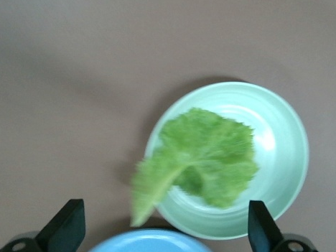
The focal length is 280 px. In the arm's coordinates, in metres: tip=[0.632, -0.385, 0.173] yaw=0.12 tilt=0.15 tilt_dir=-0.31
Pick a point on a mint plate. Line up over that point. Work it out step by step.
Mint plate: at (282, 144)
Spot straight below the gripper: (155, 143)
Error right in the image ≈ 0.159 m
Error up in the image ≈ -0.011 m
Image right, in the arm's axes = (cos(yaw), sin(yaw)) = (cos(0.12), sin(0.12)) = (0.993, 0.120)
Image up, in the arm's axes = (-sin(yaw), cos(yaw)) = (-0.120, 0.993)
Move = error right × image right + error up × image up = 0.159 × (0.993, 0.120) + (-0.011) × (-0.120, 0.993) = (0.159, 0.008) m
New position = tip + move = (0.632, -0.385) + (0.159, 0.008) = (0.791, -0.377) m
Length of the move = √(0.159² + 0.008²) = 0.159 m
Lined up before moving (within 0.02 m)? 0.159 ≥ 0.02, so no
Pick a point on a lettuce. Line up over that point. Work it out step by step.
Lettuce: at (207, 158)
Spot straight below the gripper: (155, 143)
Error right in the image ≈ 0.062 m
Error up in the image ≈ -0.024 m
Image right, in the arm's axes = (cos(yaw), sin(yaw)) = (cos(0.12), sin(0.12)) = (0.993, 0.120)
Image up, in the arm's axes = (-sin(yaw), cos(yaw)) = (-0.120, 0.993)
Move = error right × image right + error up × image up = 0.062 × (0.993, 0.120) + (-0.024) × (-0.120, 0.993) = (0.064, -0.016) m
New position = tip + move = (0.632, -0.385) + (0.064, -0.016) = (0.696, -0.401) m
Length of the move = √(0.064² + (-0.016)²) = 0.066 m
Lined up before moving (within 0.02 m)? 0.066 ≥ 0.02, so no
